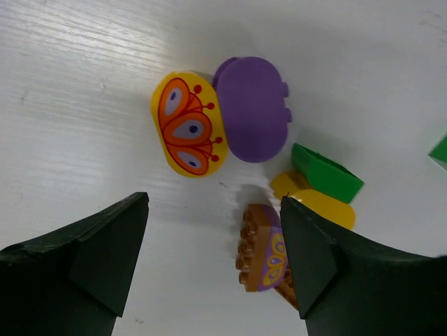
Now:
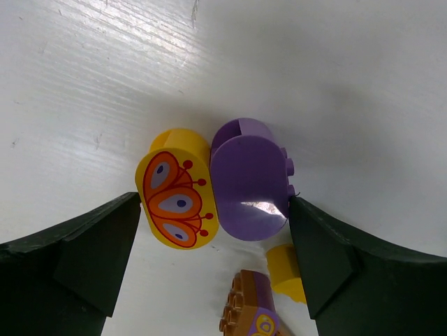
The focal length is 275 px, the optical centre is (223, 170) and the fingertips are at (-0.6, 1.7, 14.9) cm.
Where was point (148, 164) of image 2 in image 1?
[162, 92]
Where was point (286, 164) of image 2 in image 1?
[282, 87]
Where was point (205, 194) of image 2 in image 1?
[214, 118]
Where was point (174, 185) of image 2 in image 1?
[187, 110]
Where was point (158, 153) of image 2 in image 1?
[171, 80]
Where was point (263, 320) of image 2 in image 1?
[278, 239]
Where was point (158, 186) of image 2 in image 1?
[172, 113]
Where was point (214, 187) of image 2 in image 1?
[222, 110]
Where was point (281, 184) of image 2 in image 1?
[279, 104]
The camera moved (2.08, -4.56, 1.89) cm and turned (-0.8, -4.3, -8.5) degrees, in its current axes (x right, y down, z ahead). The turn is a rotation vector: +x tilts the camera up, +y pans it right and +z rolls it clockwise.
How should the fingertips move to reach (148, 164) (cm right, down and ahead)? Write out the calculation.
Same point in image 1: (162, 92)
Lens distortion: small
With the camera's turn undone = (162, 92) rotated by (0.8, 4.3, 8.5) degrees = (195, 82)
Shift in y = 82 - 164 = -82 px
Pixels from centre = 82 - 170 = -88 px
Depth = (focal length * move down - pixels from centre * move ahead) / shift = (275 * (-4.56) - (-88) * 1.89) / (-82) = (-1254 - (-166.32)) / (-82) = -1087.68 / (-82) = 13.3 cm
Right of the camera = (x - centre x) * depth / focal length = (148 - 223) * 13.3 / 275 = -3.6 cm
Down from the camera = (y - centre y) * depth / focal length = (164 - 170) * 13.3 / 275 = -0.3 cm
From the fingertips = (right, down, depth) - fingertips = (-3.6, -0.3, 13.3) - (-0.6, 1.7, 14.9) = (-3.0, -2.0, -1.6) cm
Between the fingers? no
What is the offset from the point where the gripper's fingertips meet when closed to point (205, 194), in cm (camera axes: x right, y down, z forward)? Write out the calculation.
Same point in image 1: (214, 118)
Lens distortion: small
With the camera's turn undone = (214, 118) rotated by (0.8, 4.3, 8.5) degrees = (243, 115)
Shift in y = 115 - 194 = -79 px
Pixels from centre = 115 - 170 = -55 px
Depth = (focal length * move down - pixels from centre * move ahead) / shift = (275 * (-4.56) - (-55) * 1.89) / (-79) = (-1254 - (-103.95)) / (-79) = -1150.05 / (-79) = 14.6 cm
Right of the camera = (x - centre x) * depth / focal length = (205 - 223) * 14.6 / 275 = -1.0 cm
Down from the camera = (y - centre y) * depth / focal length = (194 - 170) * 14.6 / 275 = 1.3 cm
From the fingertips = (right, down, depth) - fingertips = (-1.0, 1.3, 14.6) - (-0.6, 1.7, 14.9) = (-0.4, -0.4, -0.3) cm
Between the fingers? yes
